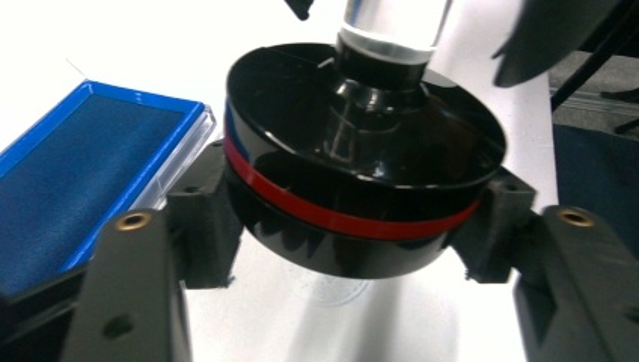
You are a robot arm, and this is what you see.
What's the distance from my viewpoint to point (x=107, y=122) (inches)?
7.0 inches
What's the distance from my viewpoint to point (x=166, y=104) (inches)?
7.1 inches
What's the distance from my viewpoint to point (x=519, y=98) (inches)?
7.3 inches
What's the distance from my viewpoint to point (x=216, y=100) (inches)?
8.0 inches
